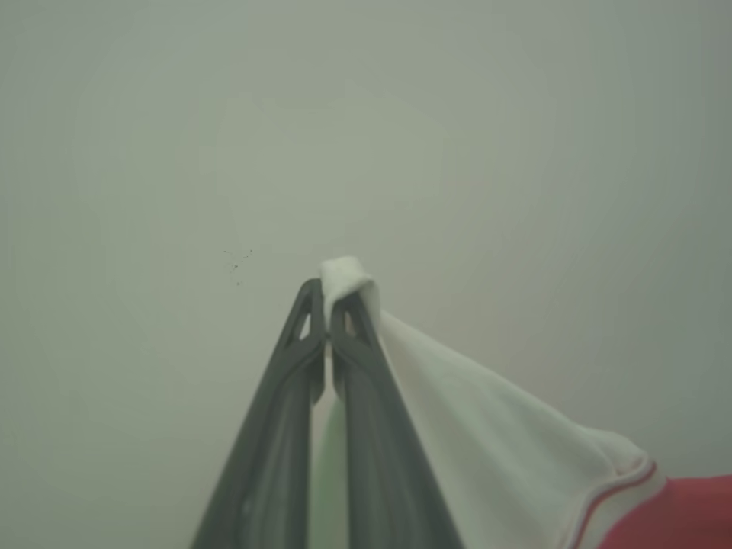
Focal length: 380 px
**I want to know how far the surface at (116, 38) is from the surface at (90, 41). Roughly is fine.**
3 cm.

**camera to the surface at (116, 38) distance pls
Roughly is fine.**
38 cm.

**Need depth of the surface at (90, 41) from the camera. Roughly is fine.**
37 cm.

**What's the distance to the surface at (7, 188) from the camera position? Roughly is fine.**
35 cm.

**What's the distance to the surface at (87, 63) from the camera position? Roughly is fine.**
37 cm.

**How far is it from the surface at (87, 63) over to the surface at (7, 188)? Roughly is fine.**
16 cm.

